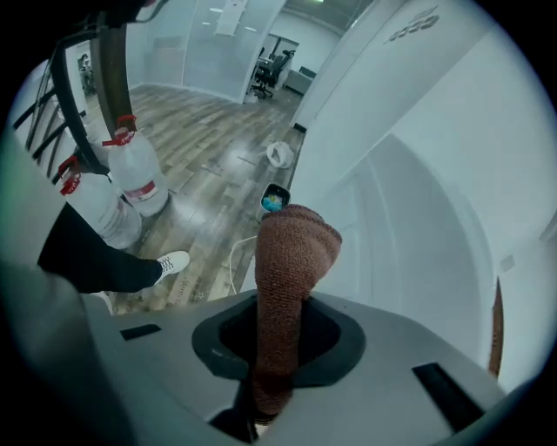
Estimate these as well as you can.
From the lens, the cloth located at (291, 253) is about 7.8 centimeters away.
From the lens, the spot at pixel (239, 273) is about 72.6 centimeters away.
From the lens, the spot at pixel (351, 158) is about 35.8 centimeters away.
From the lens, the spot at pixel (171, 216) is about 67.9 centimeters away.
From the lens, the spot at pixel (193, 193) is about 79.5 centimeters away.
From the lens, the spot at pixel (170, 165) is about 79.0 centimeters away.
